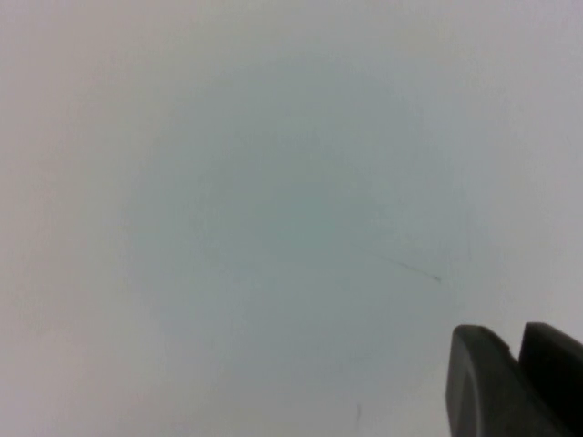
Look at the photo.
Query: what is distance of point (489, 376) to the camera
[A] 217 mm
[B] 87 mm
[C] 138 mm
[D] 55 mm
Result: B
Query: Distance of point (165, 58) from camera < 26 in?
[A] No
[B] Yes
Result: B
